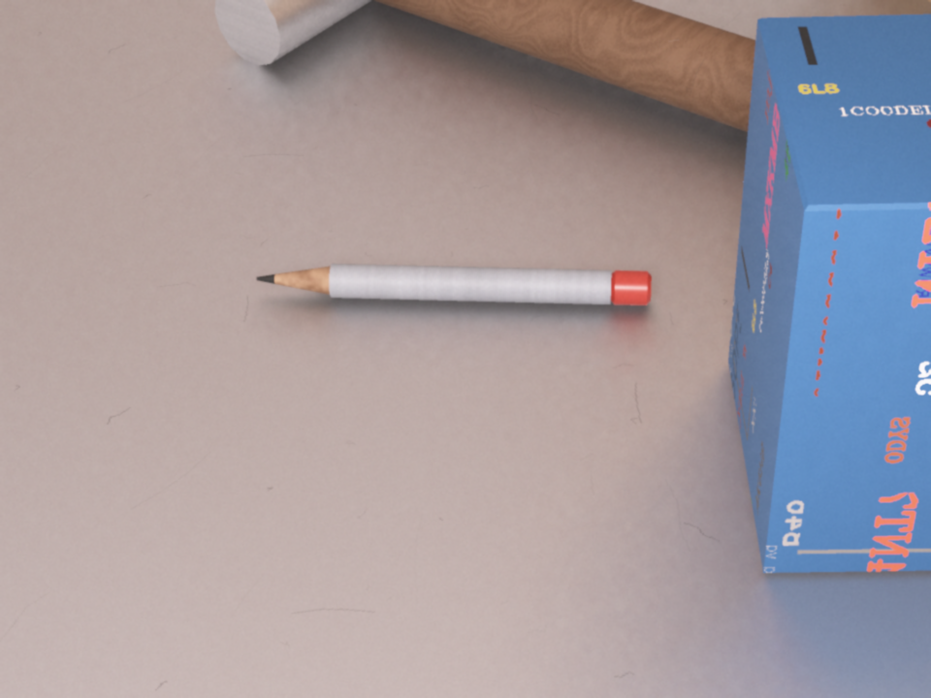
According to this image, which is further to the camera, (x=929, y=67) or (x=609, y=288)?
(x=609, y=288)

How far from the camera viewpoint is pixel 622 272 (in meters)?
0.438

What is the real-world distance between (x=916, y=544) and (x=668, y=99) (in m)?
0.183

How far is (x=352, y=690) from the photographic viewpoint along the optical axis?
34.9 centimetres

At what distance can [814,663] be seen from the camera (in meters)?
0.351

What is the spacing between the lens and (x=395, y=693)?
349 millimetres

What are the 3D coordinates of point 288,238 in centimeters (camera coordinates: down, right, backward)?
(-2.9, -4.7, -46.9)

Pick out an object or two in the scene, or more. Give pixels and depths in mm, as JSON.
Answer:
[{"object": "pen", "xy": [472, 283], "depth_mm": 440}]

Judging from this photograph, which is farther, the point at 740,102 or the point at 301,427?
the point at 740,102

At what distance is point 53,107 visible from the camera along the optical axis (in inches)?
20.64

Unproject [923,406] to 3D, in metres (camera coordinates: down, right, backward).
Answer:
(0.011, 0.088, -0.340)

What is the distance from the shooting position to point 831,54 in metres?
0.351

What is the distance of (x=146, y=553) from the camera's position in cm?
38.0

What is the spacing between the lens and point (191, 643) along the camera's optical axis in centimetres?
36.0

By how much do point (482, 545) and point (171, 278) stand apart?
12.7cm

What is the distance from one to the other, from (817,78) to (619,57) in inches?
6.54

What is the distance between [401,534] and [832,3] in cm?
26.6

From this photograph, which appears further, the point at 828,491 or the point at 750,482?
the point at 750,482
